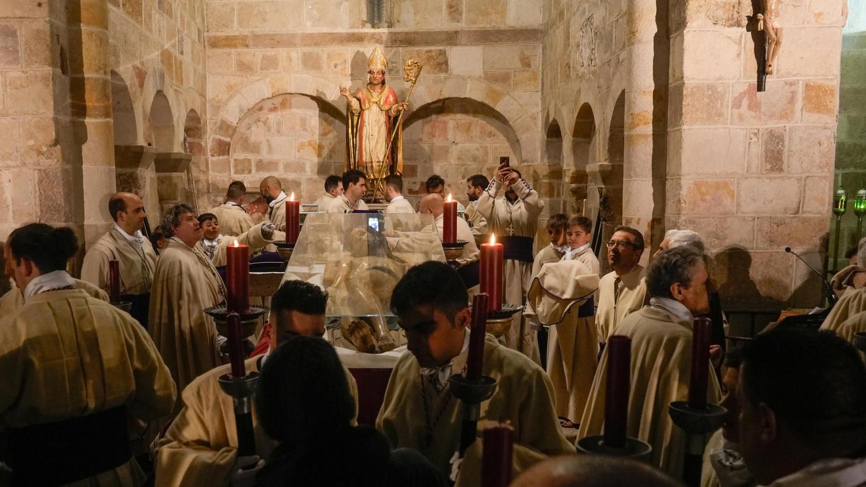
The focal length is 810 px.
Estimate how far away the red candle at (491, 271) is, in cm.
257.6
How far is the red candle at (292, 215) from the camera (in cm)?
466.0
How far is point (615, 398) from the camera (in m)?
1.52
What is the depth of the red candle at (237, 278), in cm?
251.2
